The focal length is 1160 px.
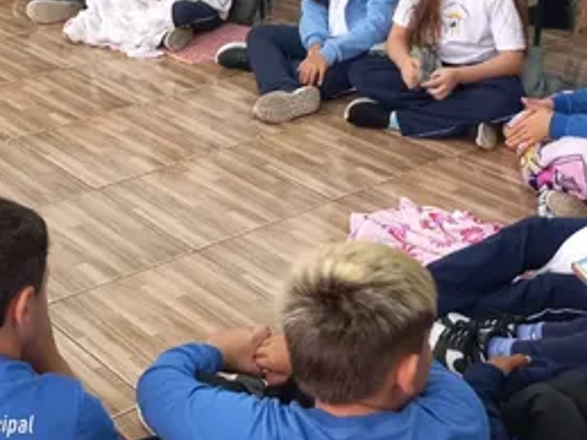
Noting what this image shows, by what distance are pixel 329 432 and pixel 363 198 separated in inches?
68.9

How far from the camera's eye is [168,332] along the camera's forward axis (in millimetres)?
2447

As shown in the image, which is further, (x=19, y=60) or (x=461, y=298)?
(x=19, y=60)

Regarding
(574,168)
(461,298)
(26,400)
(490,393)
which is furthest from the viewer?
(574,168)

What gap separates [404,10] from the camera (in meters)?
3.55

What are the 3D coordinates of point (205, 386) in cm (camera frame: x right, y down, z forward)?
(-12, 23, 161)

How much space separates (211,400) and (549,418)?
547 mm

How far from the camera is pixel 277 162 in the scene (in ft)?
10.9

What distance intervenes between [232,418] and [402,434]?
224mm

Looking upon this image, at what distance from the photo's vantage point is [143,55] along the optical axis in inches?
163

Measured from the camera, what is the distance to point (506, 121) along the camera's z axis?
3.41m

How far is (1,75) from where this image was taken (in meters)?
3.94

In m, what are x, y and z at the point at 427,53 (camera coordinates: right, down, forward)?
(0.40, -0.50, 3.54)

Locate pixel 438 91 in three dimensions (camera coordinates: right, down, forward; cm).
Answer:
(41, -37, 340)

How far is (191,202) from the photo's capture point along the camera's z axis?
304 cm

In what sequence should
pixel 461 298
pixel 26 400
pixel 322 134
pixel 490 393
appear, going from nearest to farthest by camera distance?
pixel 26 400 < pixel 490 393 < pixel 461 298 < pixel 322 134

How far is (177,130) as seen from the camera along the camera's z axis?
11.5 feet

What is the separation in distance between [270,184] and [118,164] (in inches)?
17.6

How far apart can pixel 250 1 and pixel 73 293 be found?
2.07 meters

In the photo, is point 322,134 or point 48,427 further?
point 322,134

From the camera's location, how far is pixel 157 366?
1.67 m

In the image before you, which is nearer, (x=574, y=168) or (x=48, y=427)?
(x=48, y=427)

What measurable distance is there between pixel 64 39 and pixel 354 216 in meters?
1.86
